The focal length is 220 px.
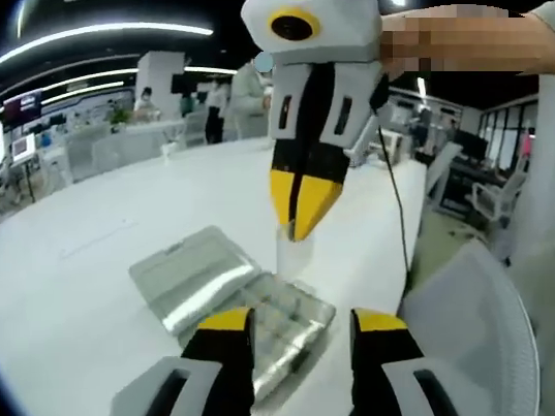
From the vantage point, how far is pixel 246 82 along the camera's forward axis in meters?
1.377

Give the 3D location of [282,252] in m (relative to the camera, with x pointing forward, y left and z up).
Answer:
(0.159, -0.004, -0.032)

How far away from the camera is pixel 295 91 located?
139 mm

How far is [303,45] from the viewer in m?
0.107

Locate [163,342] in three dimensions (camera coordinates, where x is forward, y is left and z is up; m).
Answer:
(0.224, 0.157, -0.175)

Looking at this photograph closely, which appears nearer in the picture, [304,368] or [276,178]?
[276,178]

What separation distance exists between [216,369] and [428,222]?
2825mm

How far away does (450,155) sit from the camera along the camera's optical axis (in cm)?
91.9

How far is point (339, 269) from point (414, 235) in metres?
0.274

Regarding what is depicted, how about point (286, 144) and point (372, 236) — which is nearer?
point (286, 144)

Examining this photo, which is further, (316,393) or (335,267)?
(335,267)

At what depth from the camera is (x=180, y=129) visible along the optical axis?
2.562 metres

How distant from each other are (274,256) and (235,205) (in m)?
0.226

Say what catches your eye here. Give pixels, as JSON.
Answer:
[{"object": "clear fixture box", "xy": [237, 296]}, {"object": "white tabletop", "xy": [82, 287]}]

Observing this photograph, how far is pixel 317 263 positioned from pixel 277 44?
0.358 m

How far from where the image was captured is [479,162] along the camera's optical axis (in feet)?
6.744

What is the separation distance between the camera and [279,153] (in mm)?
148

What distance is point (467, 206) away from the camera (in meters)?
2.161
